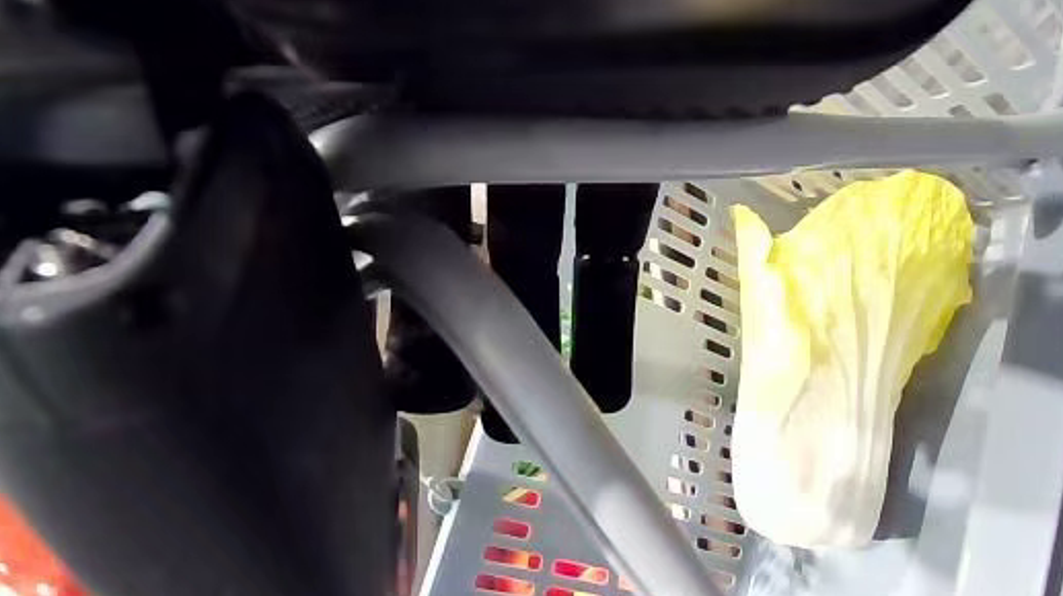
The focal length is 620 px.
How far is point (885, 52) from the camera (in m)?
0.064
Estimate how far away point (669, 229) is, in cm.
29.2
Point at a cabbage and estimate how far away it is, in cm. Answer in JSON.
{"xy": [858, 292], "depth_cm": 23.5}
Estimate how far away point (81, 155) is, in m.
0.051
